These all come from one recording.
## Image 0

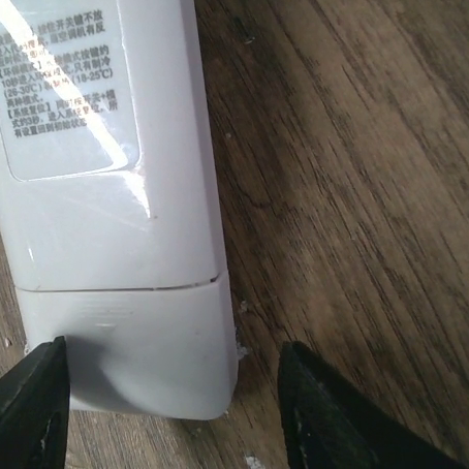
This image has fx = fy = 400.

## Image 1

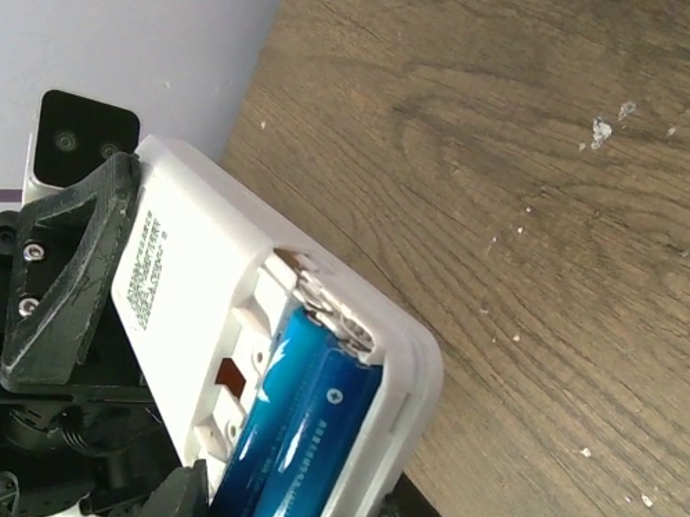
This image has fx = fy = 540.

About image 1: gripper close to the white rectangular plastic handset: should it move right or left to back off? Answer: right
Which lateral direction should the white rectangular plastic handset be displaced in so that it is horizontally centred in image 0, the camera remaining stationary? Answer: right
